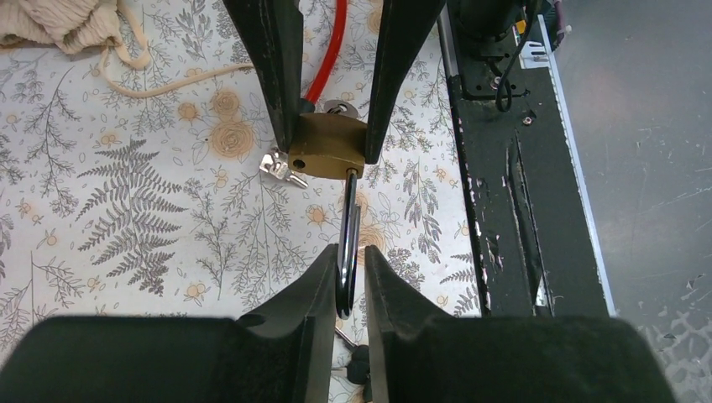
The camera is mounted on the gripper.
From this photo, how wide is the brass padlock (cm)?
Answer:
3 cm
What distance is the brass padlock from the camera at (cm)?
Answer:
14 cm
